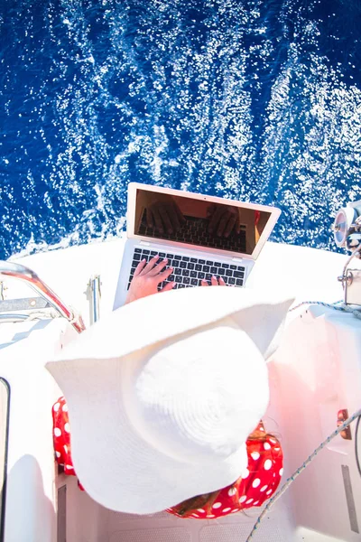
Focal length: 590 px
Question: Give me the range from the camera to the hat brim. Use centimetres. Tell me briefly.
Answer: 86.5 cm, roughly.

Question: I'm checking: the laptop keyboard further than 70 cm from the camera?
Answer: yes

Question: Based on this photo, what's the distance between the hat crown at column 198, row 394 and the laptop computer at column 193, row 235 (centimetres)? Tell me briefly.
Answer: Best guess: 74.0 cm.

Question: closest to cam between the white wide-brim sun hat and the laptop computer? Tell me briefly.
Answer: The white wide-brim sun hat, it seems.

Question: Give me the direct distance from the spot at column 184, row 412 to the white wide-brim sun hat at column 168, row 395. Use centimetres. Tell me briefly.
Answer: My estimate is 3.2 cm.

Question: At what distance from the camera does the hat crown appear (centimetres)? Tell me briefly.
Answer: Its depth is about 79.7 cm.

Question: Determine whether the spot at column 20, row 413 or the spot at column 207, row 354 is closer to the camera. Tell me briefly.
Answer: The spot at column 207, row 354 is closer.

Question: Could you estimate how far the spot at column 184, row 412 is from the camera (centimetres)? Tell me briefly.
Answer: Approximately 79.5 cm.

